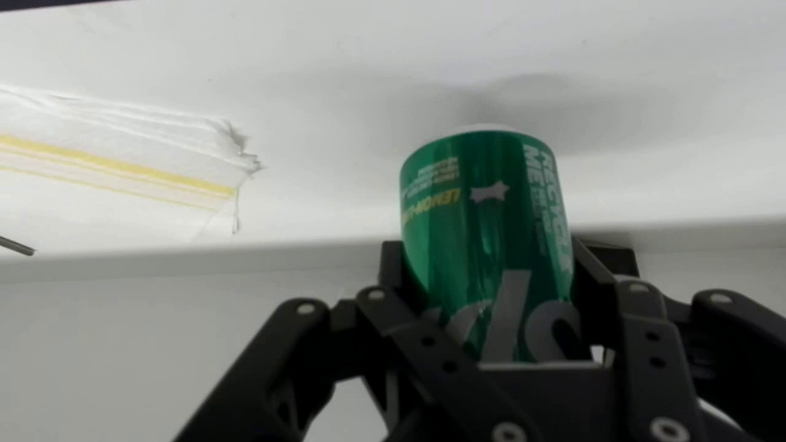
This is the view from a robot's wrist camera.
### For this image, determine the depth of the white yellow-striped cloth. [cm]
22.8

